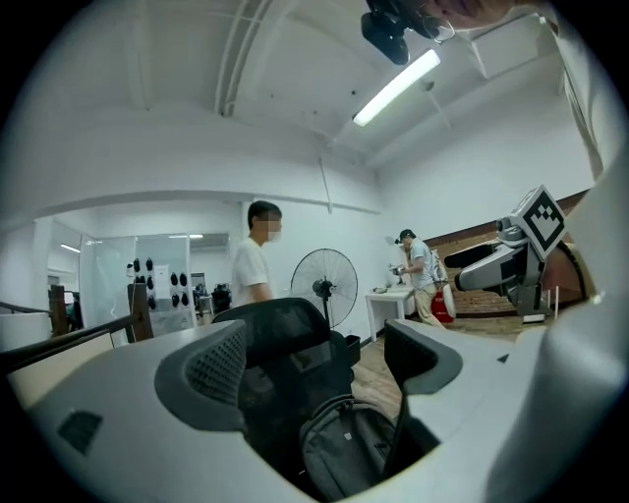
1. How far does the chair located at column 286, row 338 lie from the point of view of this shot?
roughly 1.3 ft
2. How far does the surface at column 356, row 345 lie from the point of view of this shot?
roughly 5.2 ft
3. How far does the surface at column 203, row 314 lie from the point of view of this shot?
roughly 15.0 ft
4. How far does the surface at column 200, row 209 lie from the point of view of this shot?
roughly 9.1 ft
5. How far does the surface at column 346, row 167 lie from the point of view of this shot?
roughly 8.0 ft
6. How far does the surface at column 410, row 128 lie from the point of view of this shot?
roughly 6.0 ft
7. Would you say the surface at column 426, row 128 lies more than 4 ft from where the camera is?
yes
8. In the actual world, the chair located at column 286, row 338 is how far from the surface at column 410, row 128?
roughly 10.4 ft
